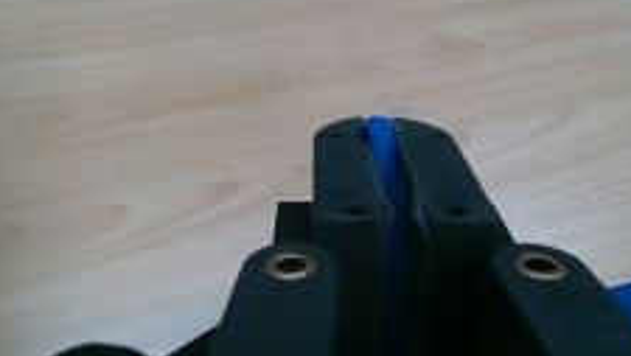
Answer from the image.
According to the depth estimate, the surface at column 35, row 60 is 31.5 cm from the camera.
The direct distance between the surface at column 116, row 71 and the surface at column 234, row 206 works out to 10.7 cm.
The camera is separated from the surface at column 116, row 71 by 31.5 cm.
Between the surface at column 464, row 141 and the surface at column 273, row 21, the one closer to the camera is the surface at column 464, row 141.
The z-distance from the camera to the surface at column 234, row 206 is 26.9 cm.
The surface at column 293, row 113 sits 30.6 cm from the camera.
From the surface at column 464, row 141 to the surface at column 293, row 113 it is 8.7 cm.
